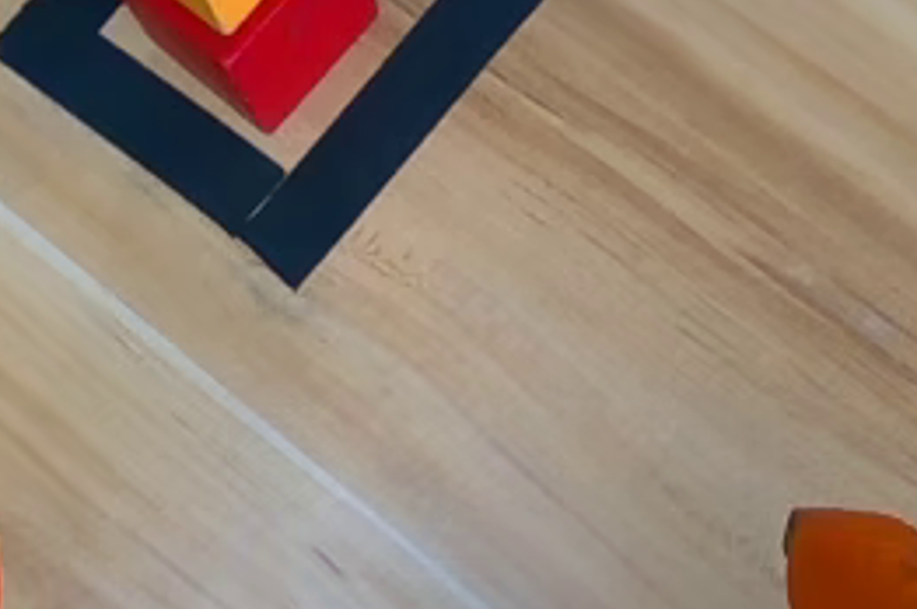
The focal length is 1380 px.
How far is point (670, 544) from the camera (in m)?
0.296
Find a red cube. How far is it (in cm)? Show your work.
Position in the image: (264, 68)
Edges: (159, 44), (374, 15)
Size in the image = √((374 - 159)² + (44 - 15)²) = 217 px
Physical size ≈ 5.0 cm
Depth = focal length · physical size / size in the image = 1380 · 5.0 / 217 = 31.8 cm
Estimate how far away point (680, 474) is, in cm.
29.8
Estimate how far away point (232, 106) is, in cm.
32.4
